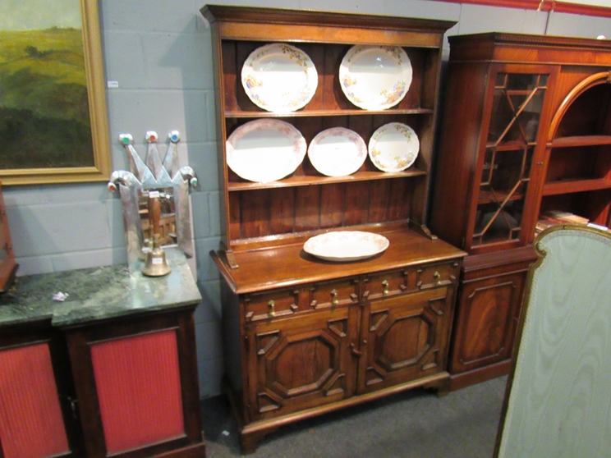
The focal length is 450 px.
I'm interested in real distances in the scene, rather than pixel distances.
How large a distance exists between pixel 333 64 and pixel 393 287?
1.10 meters

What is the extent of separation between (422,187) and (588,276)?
1.33 m

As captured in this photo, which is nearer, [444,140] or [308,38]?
[308,38]

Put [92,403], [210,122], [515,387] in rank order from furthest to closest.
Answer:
[210,122] → [92,403] → [515,387]

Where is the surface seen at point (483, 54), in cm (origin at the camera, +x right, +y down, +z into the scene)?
(82, -81, 210)

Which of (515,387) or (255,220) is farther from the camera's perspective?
(255,220)

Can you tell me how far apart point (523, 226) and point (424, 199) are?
57cm

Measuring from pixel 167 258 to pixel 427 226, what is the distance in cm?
144

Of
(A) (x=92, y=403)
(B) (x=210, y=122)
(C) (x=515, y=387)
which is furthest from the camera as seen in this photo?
(B) (x=210, y=122)

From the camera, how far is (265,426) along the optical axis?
207 centimetres

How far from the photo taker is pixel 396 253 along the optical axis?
2.22 meters

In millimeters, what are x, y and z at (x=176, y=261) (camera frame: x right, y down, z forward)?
(-589, 148, 2066)

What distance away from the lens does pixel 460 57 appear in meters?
2.25

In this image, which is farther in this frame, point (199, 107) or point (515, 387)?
point (199, 107)

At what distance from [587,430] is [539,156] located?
156cm

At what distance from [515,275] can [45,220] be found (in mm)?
2304

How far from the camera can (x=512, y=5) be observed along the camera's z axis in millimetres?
2506

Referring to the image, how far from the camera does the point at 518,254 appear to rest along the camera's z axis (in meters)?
2.43

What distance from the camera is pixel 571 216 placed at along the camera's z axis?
9.35 ft

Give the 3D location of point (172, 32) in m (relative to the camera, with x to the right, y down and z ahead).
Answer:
(-0.56, -0.83, 1.92)

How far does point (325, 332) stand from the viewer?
206 centimetres

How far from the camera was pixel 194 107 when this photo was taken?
2037 millimetres

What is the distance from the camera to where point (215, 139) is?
2107 millimetres
